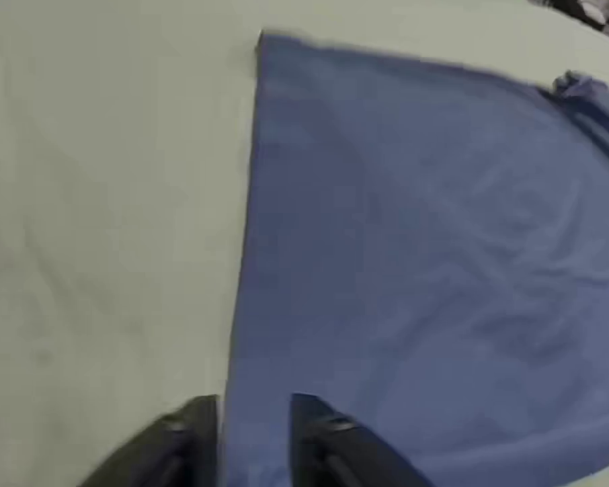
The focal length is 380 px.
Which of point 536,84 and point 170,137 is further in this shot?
point 536,84

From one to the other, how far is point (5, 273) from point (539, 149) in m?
0.499

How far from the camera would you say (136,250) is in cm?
21.8

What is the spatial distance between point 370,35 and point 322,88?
0.186 meters

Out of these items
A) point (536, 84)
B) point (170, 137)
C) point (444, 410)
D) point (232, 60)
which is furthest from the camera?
point (536, 84)

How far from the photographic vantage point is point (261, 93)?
336mm

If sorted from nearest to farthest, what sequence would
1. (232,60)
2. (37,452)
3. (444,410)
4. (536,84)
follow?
(37,452)
(444,410)
(232,60)
(536,84)

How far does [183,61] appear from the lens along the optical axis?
35.5cm

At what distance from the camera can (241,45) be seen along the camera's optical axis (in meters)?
0.395

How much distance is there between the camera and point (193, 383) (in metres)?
0.183

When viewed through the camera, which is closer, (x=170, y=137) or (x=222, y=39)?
(x=170, y=137)

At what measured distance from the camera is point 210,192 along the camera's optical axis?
0.256 m

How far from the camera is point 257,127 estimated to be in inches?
12.05

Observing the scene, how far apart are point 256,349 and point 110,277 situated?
0.095m

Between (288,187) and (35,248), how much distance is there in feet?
0.587

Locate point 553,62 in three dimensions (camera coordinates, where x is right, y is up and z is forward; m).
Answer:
(0.479, 0.326, 0.576)

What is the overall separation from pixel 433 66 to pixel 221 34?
262 millimetres

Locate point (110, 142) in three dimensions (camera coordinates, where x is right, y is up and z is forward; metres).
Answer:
(-0.151, 0.080, 0.268)

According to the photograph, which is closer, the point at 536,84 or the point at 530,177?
the point at 530,177

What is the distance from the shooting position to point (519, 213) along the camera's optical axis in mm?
306

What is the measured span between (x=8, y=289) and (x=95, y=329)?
65 mm

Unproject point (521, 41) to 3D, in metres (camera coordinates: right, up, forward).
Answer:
(0.438, 0.381, 0.611)

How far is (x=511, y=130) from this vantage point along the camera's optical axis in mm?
380
